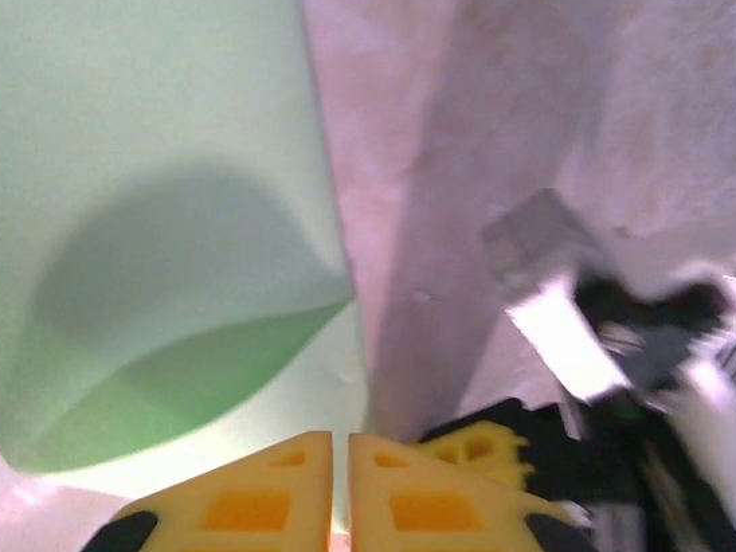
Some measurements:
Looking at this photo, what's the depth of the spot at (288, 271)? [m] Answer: around 0.147 metres
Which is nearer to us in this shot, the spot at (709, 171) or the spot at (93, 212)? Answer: the spot at (93, 212)
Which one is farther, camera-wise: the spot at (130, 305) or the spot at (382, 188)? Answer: the spot at (382, 188)
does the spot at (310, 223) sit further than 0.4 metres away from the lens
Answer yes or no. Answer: no
